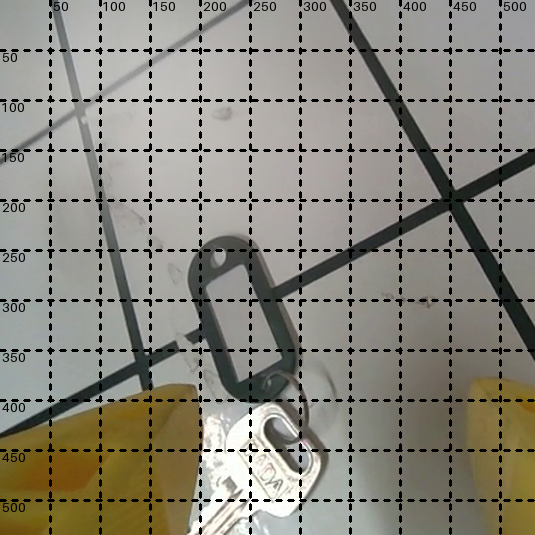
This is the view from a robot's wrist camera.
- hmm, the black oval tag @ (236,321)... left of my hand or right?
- Left
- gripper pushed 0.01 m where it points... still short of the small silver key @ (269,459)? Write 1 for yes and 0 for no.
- 1
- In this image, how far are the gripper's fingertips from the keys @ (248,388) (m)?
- 0.057 m
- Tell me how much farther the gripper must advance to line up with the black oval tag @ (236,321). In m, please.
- 0.054 m
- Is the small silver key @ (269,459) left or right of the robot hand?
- Left
